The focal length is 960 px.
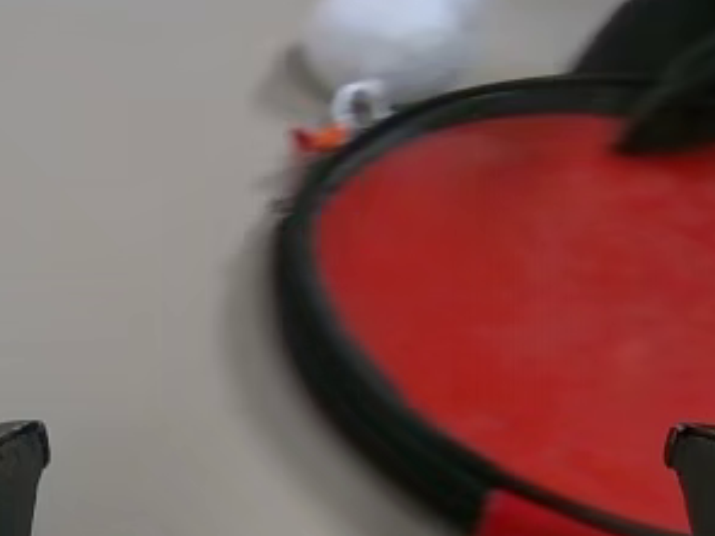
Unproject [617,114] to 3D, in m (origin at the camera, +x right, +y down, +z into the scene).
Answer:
(0.081, -0.047, 0.312)

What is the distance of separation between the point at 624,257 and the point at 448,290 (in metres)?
0.051

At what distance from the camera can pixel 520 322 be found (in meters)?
0.240

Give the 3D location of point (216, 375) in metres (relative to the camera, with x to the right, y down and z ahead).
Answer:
(-0.036, 0.028, 0.243)

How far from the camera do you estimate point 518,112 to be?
1.018 feet

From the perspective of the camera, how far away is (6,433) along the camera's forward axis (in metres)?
0.091

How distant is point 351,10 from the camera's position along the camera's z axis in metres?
0.332

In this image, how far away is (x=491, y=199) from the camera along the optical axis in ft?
0.915

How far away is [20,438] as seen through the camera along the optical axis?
0.094 metres

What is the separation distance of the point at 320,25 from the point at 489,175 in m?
0.091

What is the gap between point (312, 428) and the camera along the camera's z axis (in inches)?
9.04

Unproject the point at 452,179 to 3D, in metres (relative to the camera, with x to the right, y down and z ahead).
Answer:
(0.027, -0.025, 0.285)

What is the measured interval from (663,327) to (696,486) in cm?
14.7

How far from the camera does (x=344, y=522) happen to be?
0.209 meters

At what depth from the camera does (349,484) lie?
0.217 m

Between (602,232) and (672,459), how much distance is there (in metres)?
0.166
